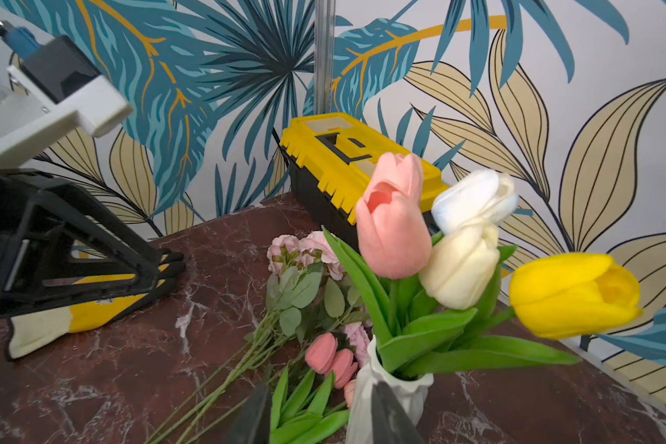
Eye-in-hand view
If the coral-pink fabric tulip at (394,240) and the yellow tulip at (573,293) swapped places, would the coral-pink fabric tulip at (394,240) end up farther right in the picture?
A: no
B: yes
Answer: B
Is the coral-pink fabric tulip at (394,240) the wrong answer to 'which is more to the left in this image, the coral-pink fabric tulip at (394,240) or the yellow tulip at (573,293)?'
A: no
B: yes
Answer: A
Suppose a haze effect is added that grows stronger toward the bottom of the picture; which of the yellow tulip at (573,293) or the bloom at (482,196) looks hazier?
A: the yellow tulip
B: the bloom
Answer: A
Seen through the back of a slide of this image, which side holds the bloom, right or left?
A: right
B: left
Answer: B
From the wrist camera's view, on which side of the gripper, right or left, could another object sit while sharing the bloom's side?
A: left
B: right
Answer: B
